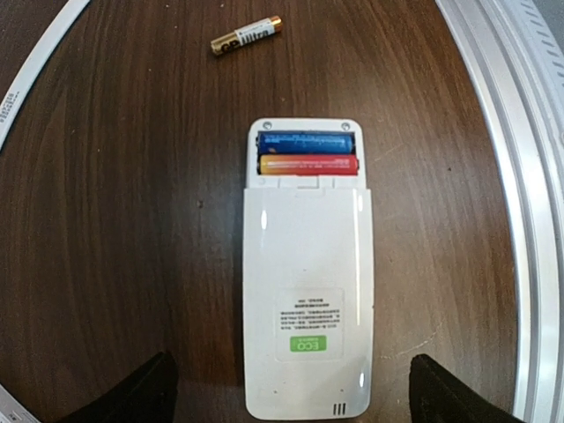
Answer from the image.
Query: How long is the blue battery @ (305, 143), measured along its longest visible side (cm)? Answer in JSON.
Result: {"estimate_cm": 4.4}
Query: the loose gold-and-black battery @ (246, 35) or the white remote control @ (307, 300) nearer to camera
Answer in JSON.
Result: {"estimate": "white remote control"}
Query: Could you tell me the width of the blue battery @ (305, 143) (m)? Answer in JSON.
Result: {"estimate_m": 0.011}
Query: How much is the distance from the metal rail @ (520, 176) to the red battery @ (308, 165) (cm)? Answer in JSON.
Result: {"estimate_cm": 13.3}
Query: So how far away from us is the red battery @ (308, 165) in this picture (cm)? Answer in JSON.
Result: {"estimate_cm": 12.7}
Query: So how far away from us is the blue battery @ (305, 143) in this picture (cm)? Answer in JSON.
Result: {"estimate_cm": 12.8}
